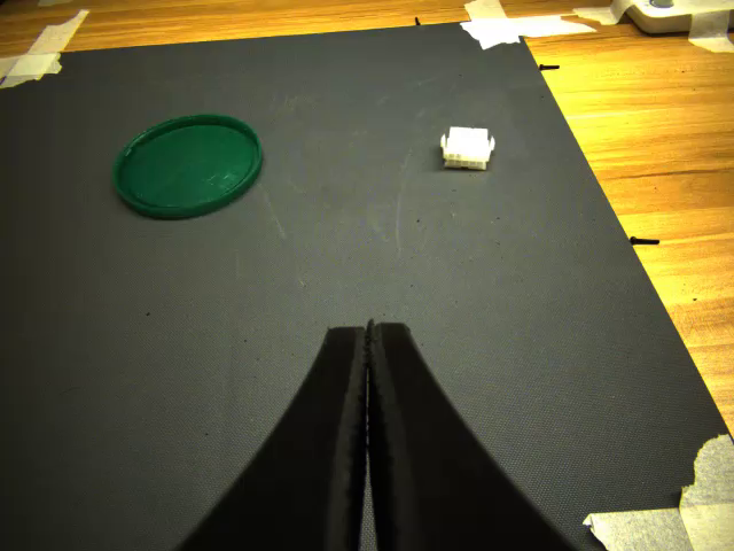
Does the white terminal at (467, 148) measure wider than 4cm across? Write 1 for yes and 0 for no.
0
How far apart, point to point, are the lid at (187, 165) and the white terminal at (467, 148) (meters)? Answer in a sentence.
A string stretched from the lid at (187, 165) to the white terminal at (467, 148) would measure 0.145m.
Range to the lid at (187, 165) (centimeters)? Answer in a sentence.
The z-distance from the camera to the lid at (187, 165) is 36.3cm.
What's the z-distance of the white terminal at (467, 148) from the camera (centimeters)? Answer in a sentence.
In camera coordinates, the white terminal at (467, 148) has a depth of 35.5cm.
